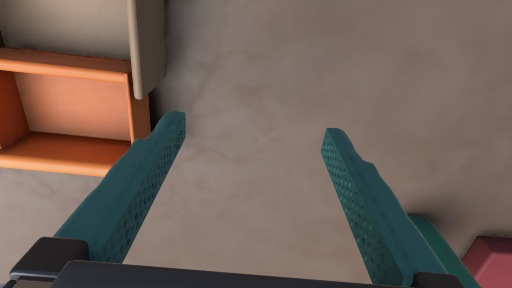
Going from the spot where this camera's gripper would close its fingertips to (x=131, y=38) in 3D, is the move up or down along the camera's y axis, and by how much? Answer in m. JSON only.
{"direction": "up", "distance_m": 0.056}

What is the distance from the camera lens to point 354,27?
0.225 meters

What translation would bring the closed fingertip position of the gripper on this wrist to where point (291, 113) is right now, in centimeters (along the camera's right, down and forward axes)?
(3.3, -2.1, 9.1)

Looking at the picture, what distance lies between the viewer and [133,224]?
9.7 centimetres

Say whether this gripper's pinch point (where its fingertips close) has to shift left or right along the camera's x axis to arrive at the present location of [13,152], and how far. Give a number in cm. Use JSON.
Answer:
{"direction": "left", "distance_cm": 18.4}

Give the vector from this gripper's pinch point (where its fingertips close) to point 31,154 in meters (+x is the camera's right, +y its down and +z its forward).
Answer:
(-0.170, 0.015, 0.049)

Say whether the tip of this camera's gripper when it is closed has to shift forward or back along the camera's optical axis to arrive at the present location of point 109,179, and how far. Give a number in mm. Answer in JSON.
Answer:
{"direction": "back", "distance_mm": 68}

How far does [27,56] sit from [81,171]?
0.087 m

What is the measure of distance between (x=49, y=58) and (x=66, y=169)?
0.081m

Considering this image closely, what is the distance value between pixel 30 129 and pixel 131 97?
0.117 meters

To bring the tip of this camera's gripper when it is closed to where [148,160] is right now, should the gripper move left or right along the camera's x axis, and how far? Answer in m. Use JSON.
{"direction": "left", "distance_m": 0.043}

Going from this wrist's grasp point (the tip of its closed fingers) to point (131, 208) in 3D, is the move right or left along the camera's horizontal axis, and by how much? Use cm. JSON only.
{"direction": "left", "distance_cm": 4.0}

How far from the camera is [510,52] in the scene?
233 mm

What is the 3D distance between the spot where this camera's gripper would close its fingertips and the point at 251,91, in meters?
0.091

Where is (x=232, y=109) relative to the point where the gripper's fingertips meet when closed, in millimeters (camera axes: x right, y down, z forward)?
(-21, -25, 90)

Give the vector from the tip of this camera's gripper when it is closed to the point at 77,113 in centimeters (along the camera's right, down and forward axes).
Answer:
(-14.7, -1.9, 6.8)

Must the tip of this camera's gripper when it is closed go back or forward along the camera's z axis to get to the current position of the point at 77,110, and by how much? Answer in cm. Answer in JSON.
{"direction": "forward", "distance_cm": 6.7}

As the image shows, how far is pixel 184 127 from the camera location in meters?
0.160

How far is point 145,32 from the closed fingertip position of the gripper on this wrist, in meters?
0.095

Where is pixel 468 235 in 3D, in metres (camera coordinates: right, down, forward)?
(0.244, 0.105, 0.328)
